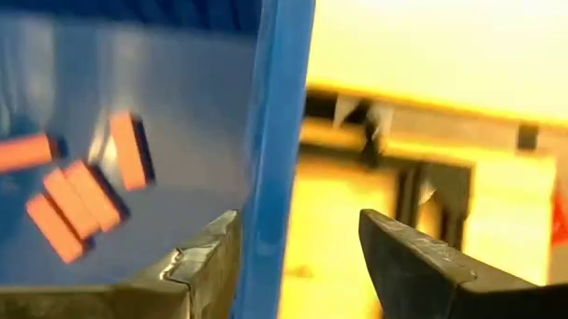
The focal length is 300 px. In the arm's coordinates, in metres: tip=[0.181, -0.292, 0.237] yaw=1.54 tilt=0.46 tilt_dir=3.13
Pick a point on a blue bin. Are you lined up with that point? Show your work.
Blue bin: pixel (195, 62)
Where the gripper would land: (286, 208)
Error right in the picture ~ -0.095 m
Error up in the picture ~ 0.150 m
Picture right, in the arm's axes = (cos(yaw), sin(yaw)) = (cos(1.54), sin(1.54)) = (0.031, 1.000)
Picture up, in the arm's axes = (-sin(yaw), cos(yaw)) = (-1.000, 0.031)
Move = error right * picture right + error up * picture up = -0.095 * (0.031, 1.000) + 0.150 * (-1.000, 0.031) = (-0.153, -0.090) m
Goal = tip + move = (0.181, -0.292) + (-0.153, -0.090) = (0.028, -0.382) m
Distance to move = sqrt((-0.153)**2 + (-0.090)**2) = 0.178 m
Lined up (within 0.02 m)? 0.178 >= 0.02, so no
